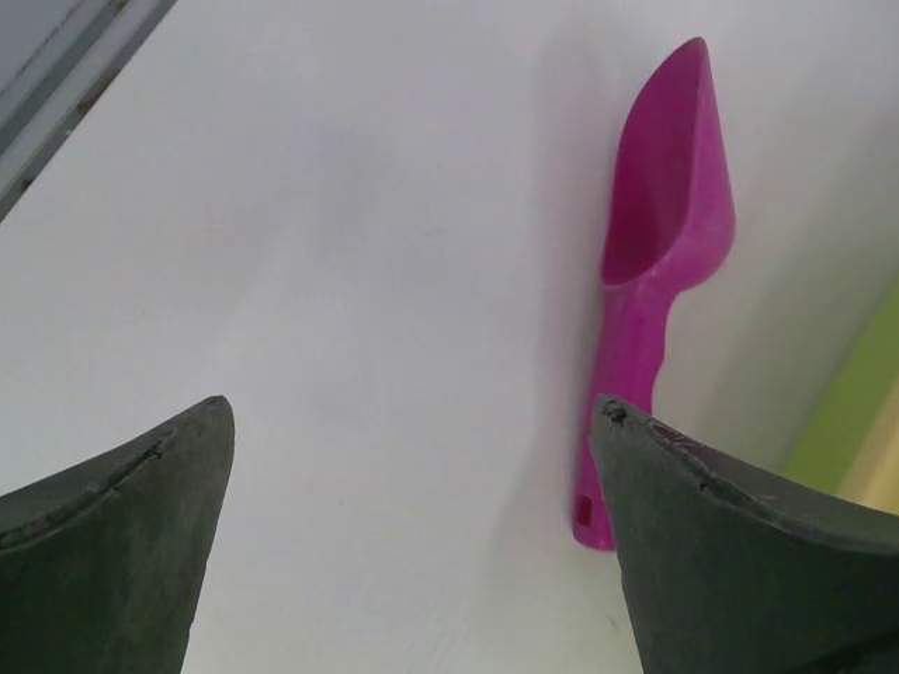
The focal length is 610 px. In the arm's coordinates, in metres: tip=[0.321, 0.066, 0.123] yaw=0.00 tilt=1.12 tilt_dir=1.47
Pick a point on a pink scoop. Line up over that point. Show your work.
Pink scoop: at (669, 239)
Spot straight below the gripper: (364, 441)
Offset right in the image ≈ 0.121 m
Offset up in the image ≈ 0.081 m
Image right, in the arm's axes = (cos(yaw), sin(yaw)) = (cos(0.00), sin(0.00)) = (1.000, 0.000)
Image up, in the arm's axes = (-sin(yaw), cos(yaw)) = (0.000, 1.000)
Move = offset right × image right + offset up × image up = 0.121 × (1.000, 0.000) + 0.081 × (0.000, 1.000) = (0.121, 0.081) m
Goal = tip + move = (0.321, 0.066) + (0.121, 0.081) = (0.442, 0.147) m
Distance to move = √(0.121² + 0.081²) = 0.146 m
Lined up before moving (within 0.02 m)? 0.146 ≥ 0.02, so no
